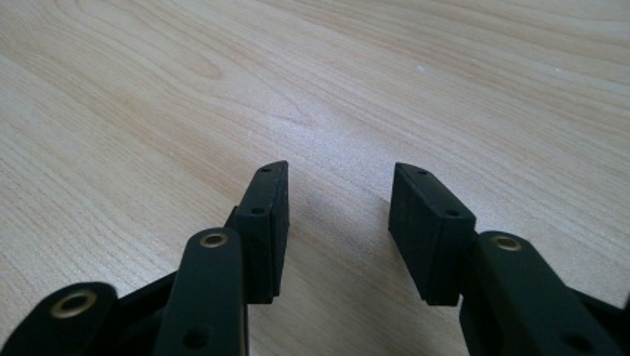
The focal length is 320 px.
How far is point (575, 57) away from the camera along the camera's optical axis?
0.13 metres

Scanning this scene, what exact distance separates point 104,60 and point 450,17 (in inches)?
6.37

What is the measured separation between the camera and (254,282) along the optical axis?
0.206 ft

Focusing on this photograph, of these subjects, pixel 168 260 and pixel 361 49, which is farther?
pixel 361 49

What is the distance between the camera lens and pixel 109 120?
0.442 feet

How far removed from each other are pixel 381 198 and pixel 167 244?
0.08 metres

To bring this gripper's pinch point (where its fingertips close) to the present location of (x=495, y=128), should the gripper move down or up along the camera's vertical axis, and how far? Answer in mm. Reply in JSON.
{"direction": "up", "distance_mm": 25}

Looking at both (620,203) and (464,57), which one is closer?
(620,203)

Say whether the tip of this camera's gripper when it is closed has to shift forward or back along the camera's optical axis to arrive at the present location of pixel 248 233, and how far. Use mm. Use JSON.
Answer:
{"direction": "back", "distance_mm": 52}

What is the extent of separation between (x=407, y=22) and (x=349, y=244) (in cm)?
10.6

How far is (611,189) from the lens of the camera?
109 mm

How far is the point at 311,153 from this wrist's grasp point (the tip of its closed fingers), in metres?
0.02

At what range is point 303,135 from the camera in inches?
4.94

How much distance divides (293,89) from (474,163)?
76 millimetres

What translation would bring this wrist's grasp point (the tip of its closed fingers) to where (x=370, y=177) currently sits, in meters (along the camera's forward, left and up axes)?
(0.004, -0.011, 0.007)

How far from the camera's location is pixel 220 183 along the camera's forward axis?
0.391 ft

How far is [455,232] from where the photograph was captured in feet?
0.23

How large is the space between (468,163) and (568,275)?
45mm

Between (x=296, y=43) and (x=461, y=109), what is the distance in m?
0.08

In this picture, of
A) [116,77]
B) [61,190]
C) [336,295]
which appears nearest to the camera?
[336,295]

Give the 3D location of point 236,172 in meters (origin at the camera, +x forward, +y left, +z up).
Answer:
(0.121, 0.029, 0.002)

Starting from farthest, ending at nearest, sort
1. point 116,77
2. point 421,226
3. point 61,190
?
point 116,77
point 61,190
point 421,226

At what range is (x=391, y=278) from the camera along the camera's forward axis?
10.1 centimetres

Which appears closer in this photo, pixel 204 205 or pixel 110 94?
pixel 204 205

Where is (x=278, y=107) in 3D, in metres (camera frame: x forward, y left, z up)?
(0.132, 0.015, 0.029)

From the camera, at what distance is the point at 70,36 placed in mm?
158

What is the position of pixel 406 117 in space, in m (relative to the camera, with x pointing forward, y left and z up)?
(0.126, -0.036, 0.023)
